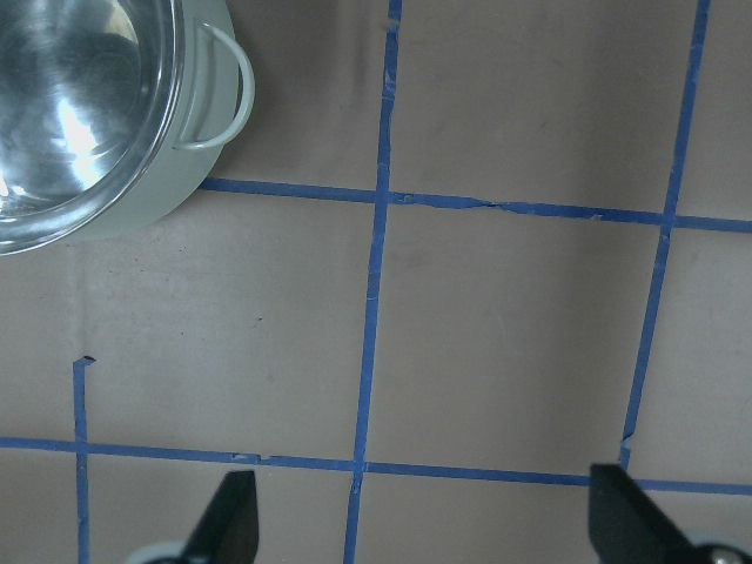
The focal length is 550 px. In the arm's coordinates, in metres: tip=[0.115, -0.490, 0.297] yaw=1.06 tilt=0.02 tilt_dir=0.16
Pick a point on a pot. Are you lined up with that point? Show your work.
Pot: pixel (119, 88)
Going straight down, the gripper lands at: (388, 305)
Offset right in the picture ≈ -0.186 m
Offset up in the picture ≈ 0.168 m
Picture right, in the arm's axes = (cos(yaw), sin(yaw)) = (cos(1.06), sin(1.06)) = (0.489, 0.872)
Picture up, in the arm's axes = (-sin(yaw), cos(yaw)) = (-0.872, 0.489)
Move = offset right × picture right + offset up × picture up = -0.186 × (0.489, 0.872) + 0.168 × (-0.872, 0.489) = (-0.237, -0.080) m
Goal = tip + move = (0.115, -0.490) + (-0.237, -0.080) = (-0.122, -0.570) m
Length of the move = √((-0.237)² + (-0.080)²) = 0.250 m
Lined up (within 0.02 m)? 0.250 ≥ 0.02, so no
